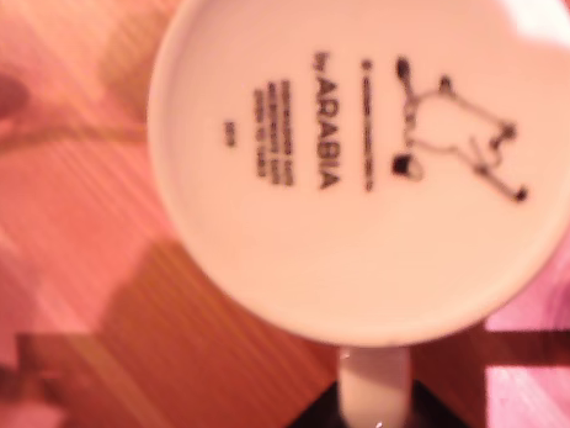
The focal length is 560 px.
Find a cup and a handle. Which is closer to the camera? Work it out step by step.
Cup: pixel (372, 149), depth ≈ 8.7 cm
Handle: pixel (374, 375), depth ≈ 11.0 cm
Compare the depths: 8.7 < 11.0
Answer: cup
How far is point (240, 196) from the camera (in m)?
0.087
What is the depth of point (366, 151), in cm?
8.7
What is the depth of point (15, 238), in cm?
16.8
